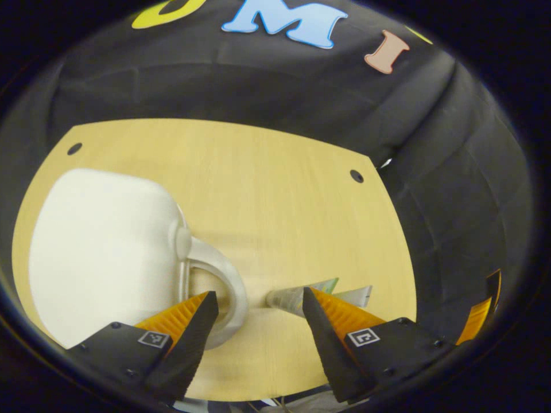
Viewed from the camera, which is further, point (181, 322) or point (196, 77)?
point (196, 77)

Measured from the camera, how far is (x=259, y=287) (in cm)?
27.5

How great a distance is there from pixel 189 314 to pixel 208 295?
3.6cm

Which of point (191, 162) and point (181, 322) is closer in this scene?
point (181, 322)

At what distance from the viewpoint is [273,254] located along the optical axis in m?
0.32

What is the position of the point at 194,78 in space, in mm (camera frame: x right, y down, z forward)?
(-282, -545, 459)

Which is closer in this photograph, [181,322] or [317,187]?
[181,322]

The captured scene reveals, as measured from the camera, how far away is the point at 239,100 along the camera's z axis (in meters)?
0.59

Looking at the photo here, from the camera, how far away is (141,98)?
464 mm

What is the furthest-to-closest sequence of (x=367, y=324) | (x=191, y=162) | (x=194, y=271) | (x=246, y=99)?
(x=246, y=99)
(x=191, y=162)
(x=194, y=271)
(x=367, y=324)

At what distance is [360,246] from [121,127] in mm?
717

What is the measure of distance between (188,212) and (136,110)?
70.0 centimetres

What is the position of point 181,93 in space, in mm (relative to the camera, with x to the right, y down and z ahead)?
(-351, -505, 506)

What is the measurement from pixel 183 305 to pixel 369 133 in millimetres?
956

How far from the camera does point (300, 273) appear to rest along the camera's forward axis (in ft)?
1.03

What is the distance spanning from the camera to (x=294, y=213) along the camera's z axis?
383 mm

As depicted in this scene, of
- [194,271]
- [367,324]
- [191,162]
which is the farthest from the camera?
[191,162]

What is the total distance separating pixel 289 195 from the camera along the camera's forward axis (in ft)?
1.32

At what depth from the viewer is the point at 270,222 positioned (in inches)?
13.80

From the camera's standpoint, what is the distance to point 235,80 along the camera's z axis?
505 mm

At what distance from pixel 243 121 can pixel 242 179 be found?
0.47 meters

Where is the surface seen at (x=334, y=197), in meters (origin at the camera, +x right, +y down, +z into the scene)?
(0.156, -0.026, 0.457)

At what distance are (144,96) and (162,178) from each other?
0.57m
